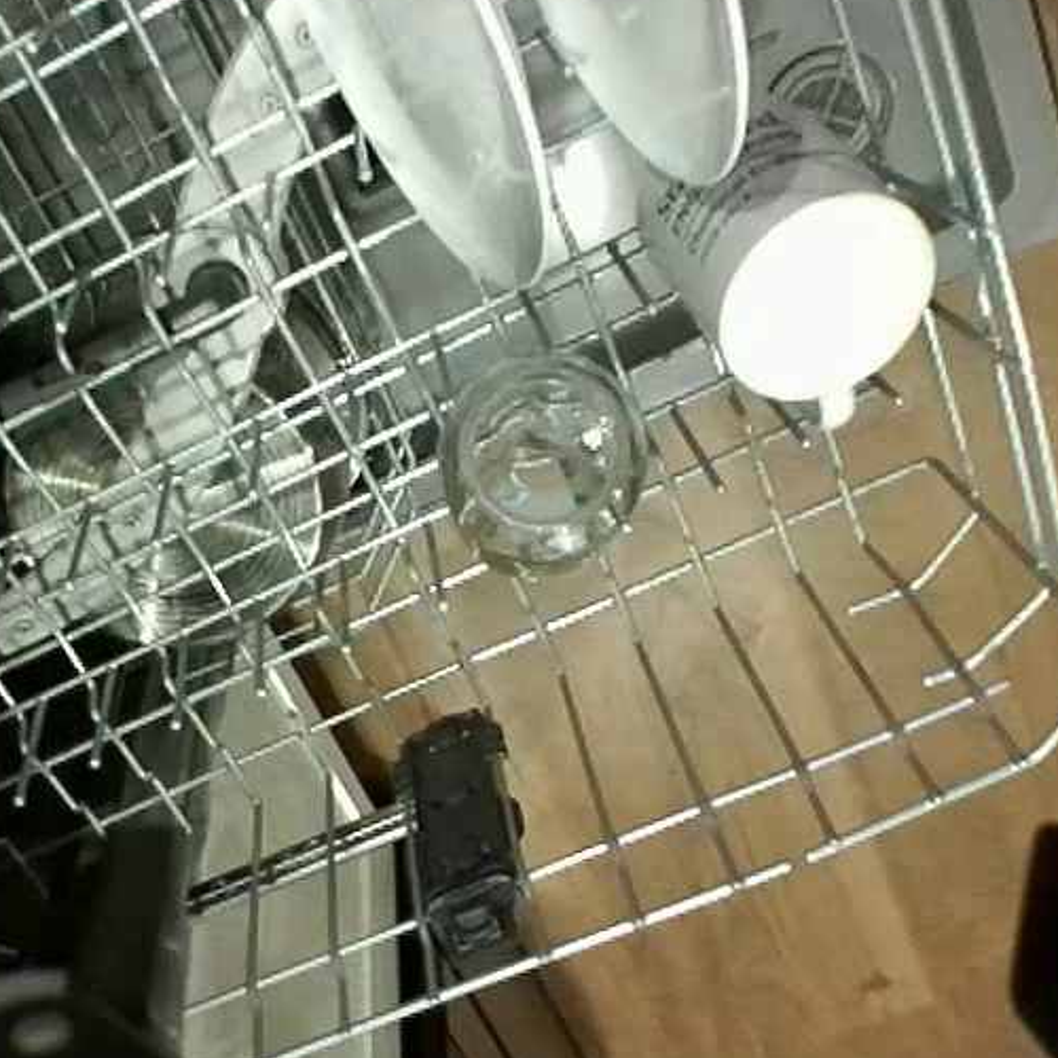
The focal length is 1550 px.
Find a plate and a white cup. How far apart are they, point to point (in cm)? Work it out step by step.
Plate: at (475, 130), depth ≈ 52.5 cm
White cup: at (786, 246), depth ≈ 54.5 cm
Offset across the image ≈ 11.6 cm
Depth offset = 54.5 − 52.5 = 2.0 cm
Straight-line distance = √(offset across the image² + depth offset²) = √(11.6² + 2.0²) = 11.8 cm
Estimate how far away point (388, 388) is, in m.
0.694
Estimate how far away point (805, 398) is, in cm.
58.9
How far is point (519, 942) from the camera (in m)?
0.644
